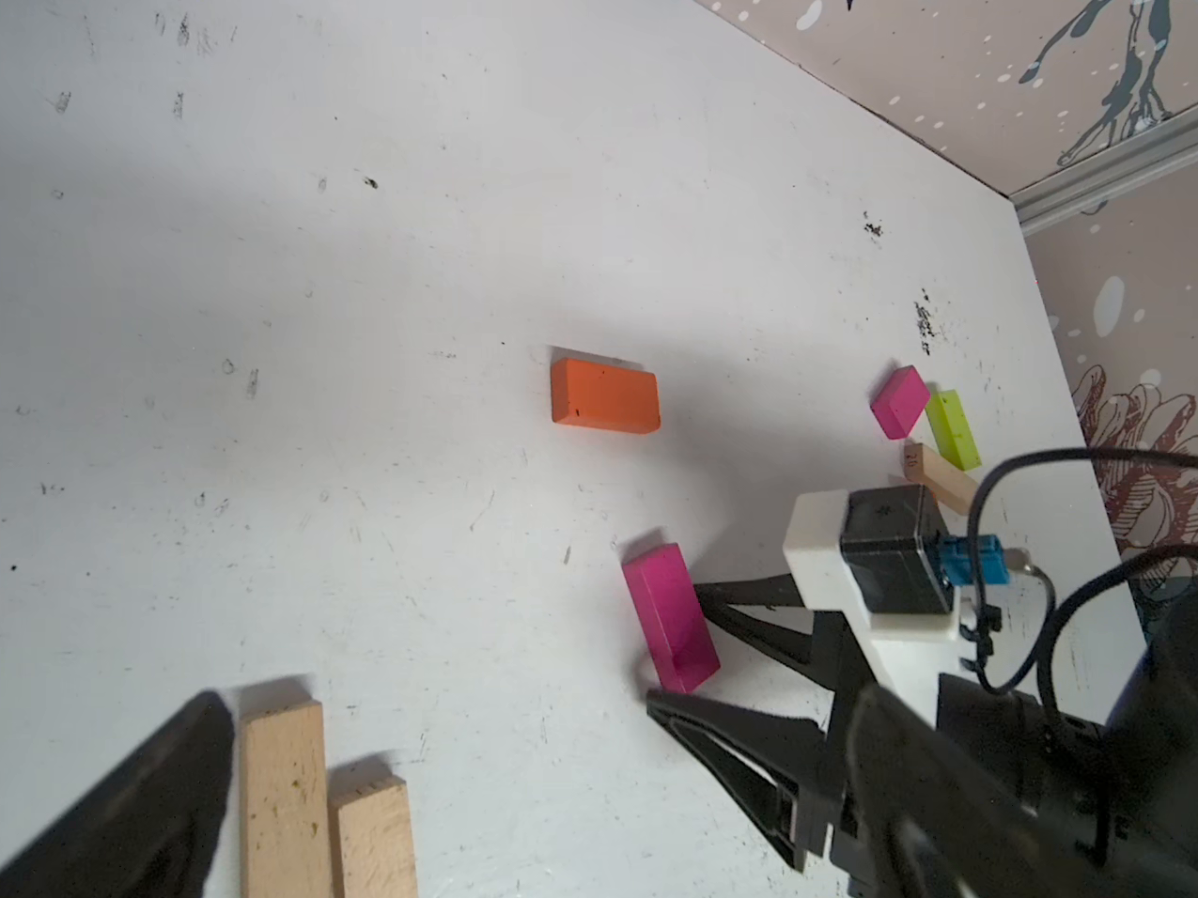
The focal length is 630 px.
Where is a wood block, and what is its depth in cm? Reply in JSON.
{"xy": [288, 880], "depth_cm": 19.9}
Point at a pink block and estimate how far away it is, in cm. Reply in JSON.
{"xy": [683, 654], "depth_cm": 30.4}
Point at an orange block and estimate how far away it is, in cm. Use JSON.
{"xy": [601, 395], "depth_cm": 32.2}
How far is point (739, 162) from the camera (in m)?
0.483
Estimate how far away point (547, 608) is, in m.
0.288
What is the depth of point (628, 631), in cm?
30.6
